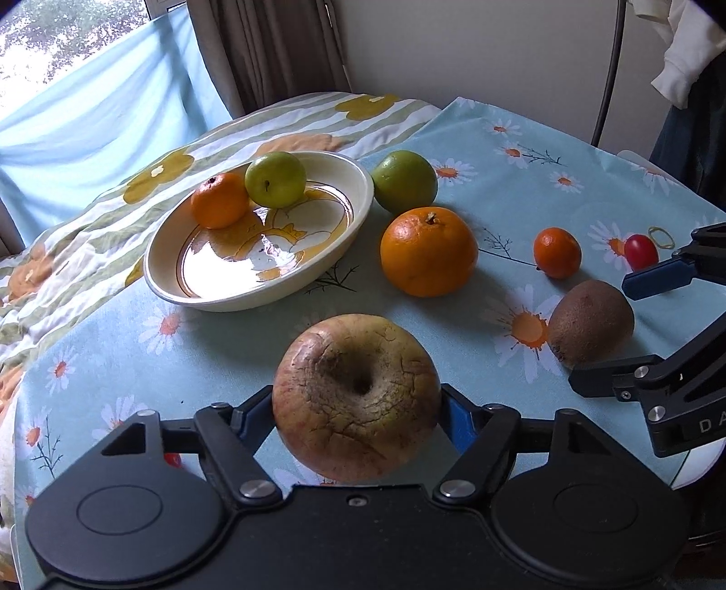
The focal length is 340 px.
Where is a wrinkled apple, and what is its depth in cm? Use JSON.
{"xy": [357, 397], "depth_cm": 11.9}
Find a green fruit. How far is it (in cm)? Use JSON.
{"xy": [275, 179], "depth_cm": 26.5}
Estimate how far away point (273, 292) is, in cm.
20.3
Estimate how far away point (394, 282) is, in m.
0.205
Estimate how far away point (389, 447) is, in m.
0.111
